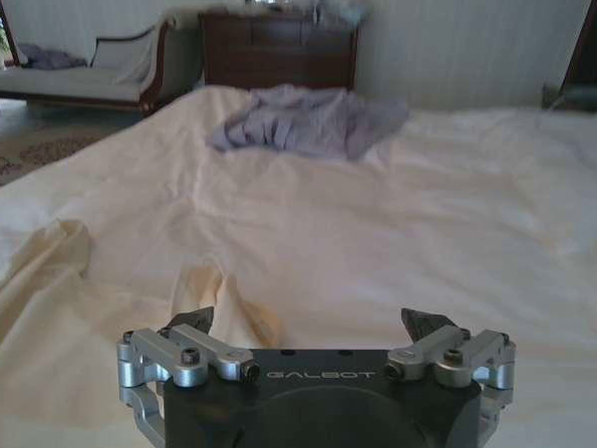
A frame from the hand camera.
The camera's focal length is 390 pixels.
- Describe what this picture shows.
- A robot gripper is in front of a wide surface covered in pale cloth with some crumpled fabric on it, and there is wooden furniture in the background.
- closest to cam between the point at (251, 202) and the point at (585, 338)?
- the point at (585, 338)
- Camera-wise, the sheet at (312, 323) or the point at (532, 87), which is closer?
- the sheet at (312, 323)
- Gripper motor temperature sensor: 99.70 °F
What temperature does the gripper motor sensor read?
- The gripper motor sensor reads 99.70 °F.
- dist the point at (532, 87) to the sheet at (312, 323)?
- 11.0 ft
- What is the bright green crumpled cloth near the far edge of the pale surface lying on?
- The crumpled cloth there is greyish purple, not bright green, and it is lying on the pale fabric.
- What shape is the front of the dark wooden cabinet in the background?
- The front of the cabinet is rectangular.
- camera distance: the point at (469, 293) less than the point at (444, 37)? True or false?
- true
